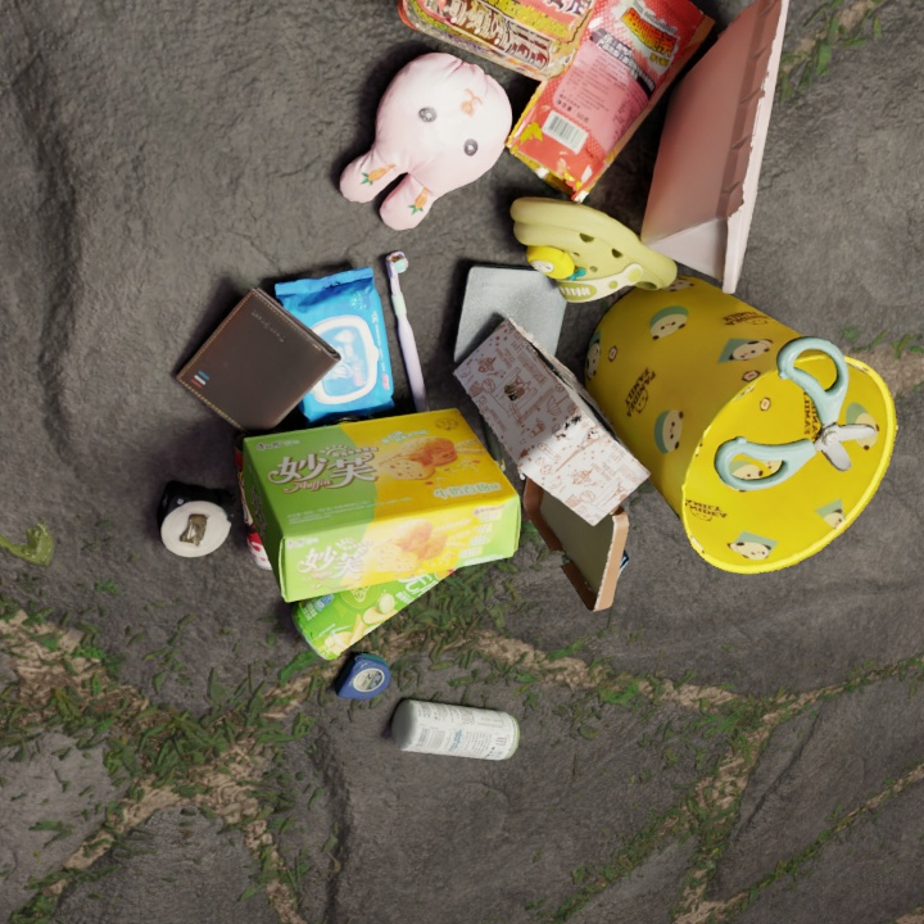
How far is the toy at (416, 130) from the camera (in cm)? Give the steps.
Edge pixels: (483, 69), (382, 220)
Physical size across the view ≈ 15.7 cm
Size in the image = √((483 - 382)² + (220 - 69)²) = 182 px
Focal length ≈ 1180 px
Distance from the camera = focal length × physical size / size in the image = 1180 × 15.7 / 182 = 101.8 cm
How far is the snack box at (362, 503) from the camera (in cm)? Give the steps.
Edge pixels: (252, 524), (505, 475)
Physical size across the view ≈ 22.7 cm
Size in the image = √((505 - 252)² + (524 - 475)²) = 258 px
Distance from the camera = focal length × physical size / size in the image = 1180 × 22.7 / 258 = 103.8 cm
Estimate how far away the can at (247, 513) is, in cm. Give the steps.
Edge pixels: (236, 441), (267, 570)
Physical size across the view ≈ 12.7 cm
Size in the image = √((267 - 236)² + (570 - 441)²) = 133 px
Distance from the camera = focal length × physical size / size in the image = 1180 × 12.7 / 133 = 112.7 cm
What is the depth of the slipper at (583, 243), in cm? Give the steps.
Edge pixels: (522, 197), (651, 289)
Physical size across the view ≈ 14.9 cm
Size in the image = √((651 - 522)² + (289 - 197)²) = 158 px
Distance from the camera = focal length × physical size / size in the image = 1180 × 14.9 / 158 = 111.3 cm
